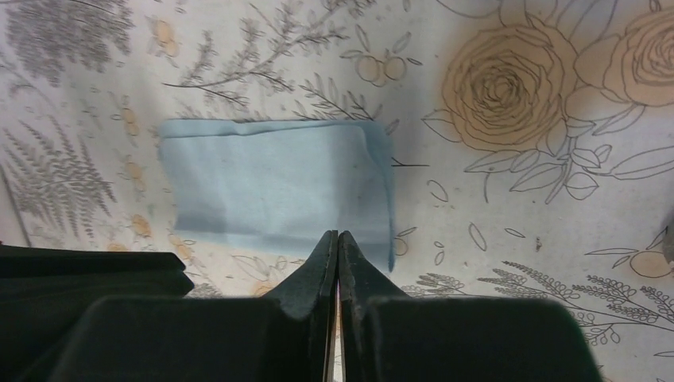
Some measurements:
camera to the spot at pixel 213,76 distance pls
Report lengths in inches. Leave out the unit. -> 6.3
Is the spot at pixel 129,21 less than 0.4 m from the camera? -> yes
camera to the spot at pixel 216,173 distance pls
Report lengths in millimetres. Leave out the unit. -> 186
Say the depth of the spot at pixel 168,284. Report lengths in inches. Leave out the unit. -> 6.3
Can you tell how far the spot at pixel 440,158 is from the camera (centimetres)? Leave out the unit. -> 13.1
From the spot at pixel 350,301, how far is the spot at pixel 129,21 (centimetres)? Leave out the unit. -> 17.9
